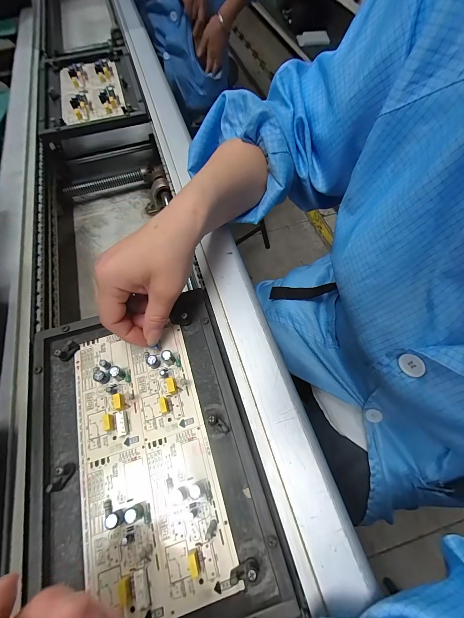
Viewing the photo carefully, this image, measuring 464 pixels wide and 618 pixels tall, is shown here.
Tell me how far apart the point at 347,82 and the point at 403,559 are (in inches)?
44.35

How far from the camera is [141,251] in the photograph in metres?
0.21

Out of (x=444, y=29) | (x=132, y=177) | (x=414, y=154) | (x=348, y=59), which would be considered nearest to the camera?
(x=444, y=29)

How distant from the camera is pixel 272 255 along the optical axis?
129.1 cm

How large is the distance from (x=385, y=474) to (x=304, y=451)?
0.24 meters

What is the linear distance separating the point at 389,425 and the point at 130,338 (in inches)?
13.57

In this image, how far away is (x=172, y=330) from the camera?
0.28 metres

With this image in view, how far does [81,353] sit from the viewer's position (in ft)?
0.88

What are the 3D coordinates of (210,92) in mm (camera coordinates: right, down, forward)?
(-80, -792, 1002)

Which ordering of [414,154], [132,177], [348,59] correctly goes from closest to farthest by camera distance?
1. [414,154]
2. [348,59]
3. [132,177]

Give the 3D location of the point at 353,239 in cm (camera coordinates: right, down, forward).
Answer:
(11.1, -6.3, 25.1)

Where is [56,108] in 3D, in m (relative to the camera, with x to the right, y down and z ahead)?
(-0.287, -0.328, 0.449)

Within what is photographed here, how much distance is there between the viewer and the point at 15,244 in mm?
317

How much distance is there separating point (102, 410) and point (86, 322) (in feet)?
0.29

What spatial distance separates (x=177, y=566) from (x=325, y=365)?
0.30 m

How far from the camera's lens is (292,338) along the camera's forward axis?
451mm

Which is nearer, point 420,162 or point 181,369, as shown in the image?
point 420,162

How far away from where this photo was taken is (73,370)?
0.859ft

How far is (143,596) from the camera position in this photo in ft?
0.60

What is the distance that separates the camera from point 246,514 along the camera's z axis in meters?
0.21

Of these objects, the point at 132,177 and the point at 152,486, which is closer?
the point at 152,486

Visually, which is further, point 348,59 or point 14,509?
point 348,59

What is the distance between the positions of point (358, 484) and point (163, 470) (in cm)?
30.4
